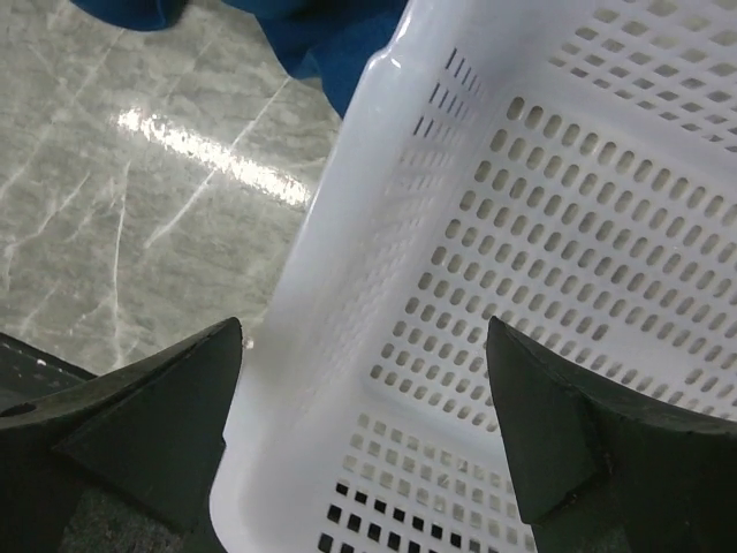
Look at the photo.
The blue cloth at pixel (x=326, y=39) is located 13 cm from the end effector's fingertips.
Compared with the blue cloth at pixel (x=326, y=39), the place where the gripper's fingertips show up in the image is lower.
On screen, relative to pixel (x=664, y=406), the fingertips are higher.
